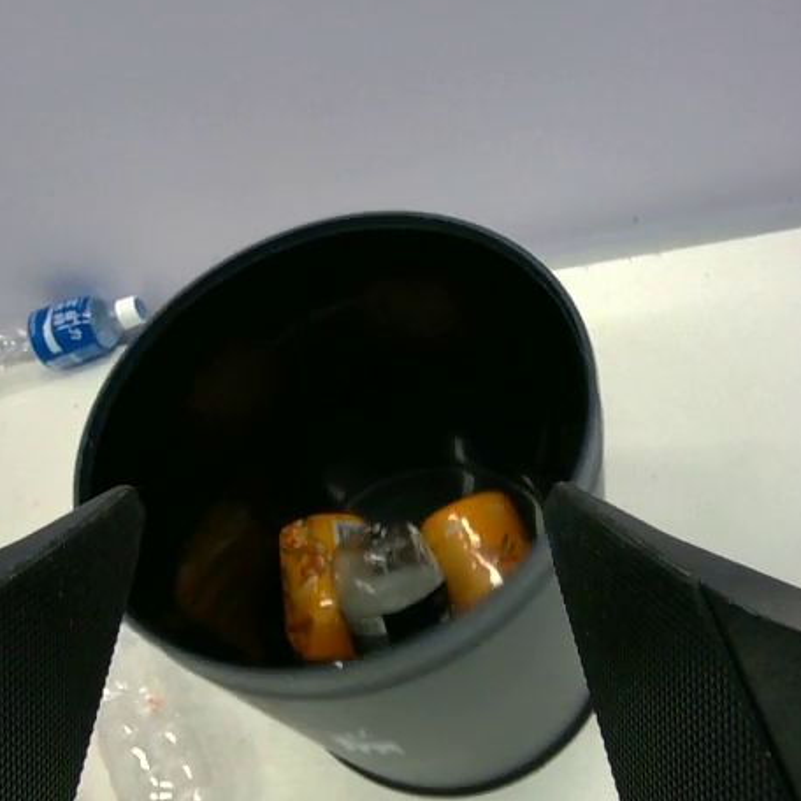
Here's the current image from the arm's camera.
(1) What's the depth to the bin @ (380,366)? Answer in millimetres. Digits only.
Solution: 410
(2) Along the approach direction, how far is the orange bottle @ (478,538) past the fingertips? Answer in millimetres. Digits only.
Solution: 117
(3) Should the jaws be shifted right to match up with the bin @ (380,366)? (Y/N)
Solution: Y
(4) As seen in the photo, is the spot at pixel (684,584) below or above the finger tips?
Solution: below
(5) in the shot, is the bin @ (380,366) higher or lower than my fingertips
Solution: higher
